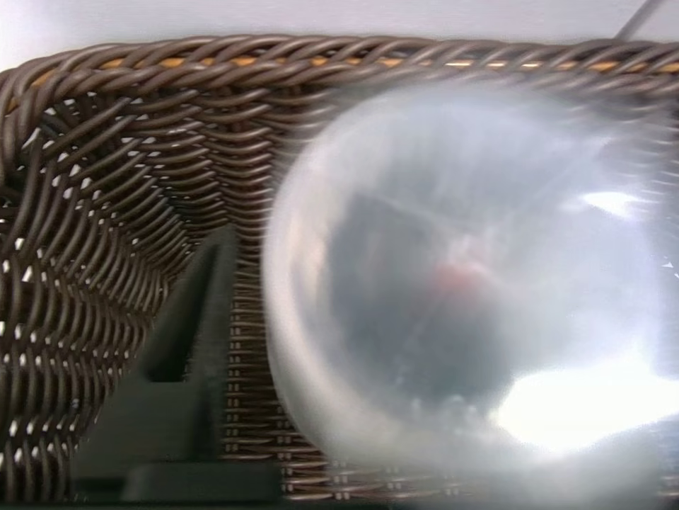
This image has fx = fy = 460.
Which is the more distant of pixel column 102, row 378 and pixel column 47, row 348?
pixel column 102, row 378
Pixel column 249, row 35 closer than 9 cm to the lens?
no
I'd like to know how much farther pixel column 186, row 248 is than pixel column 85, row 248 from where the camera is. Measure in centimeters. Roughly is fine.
about 6 cm
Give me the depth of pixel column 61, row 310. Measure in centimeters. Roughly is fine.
about 13 cm
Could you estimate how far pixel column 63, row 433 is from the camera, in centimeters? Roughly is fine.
about 12 cm
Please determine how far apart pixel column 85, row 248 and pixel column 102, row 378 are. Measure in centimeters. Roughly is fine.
about 4 cm
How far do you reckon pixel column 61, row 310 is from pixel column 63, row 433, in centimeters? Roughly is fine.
about 4 cm
